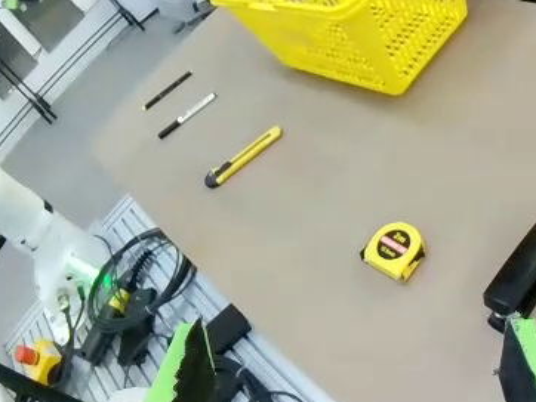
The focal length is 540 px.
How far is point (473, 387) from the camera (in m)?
0.458
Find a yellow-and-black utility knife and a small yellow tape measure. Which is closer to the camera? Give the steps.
Yellow-and-black utility knife: at (243, 158), depth: about 81.3 cm
Small yellow tape measure: at (394, 250), depth: about 56.6 cm
Compare the depths: 56.6 < 81.3
Closer to the camera: small yellow tape measure
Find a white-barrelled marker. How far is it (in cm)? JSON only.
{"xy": [187, 116], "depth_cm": 98.4}
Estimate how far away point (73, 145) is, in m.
3.387
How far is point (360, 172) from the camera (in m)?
0.694
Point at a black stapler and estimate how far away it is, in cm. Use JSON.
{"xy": [529, 268], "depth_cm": 46.1}
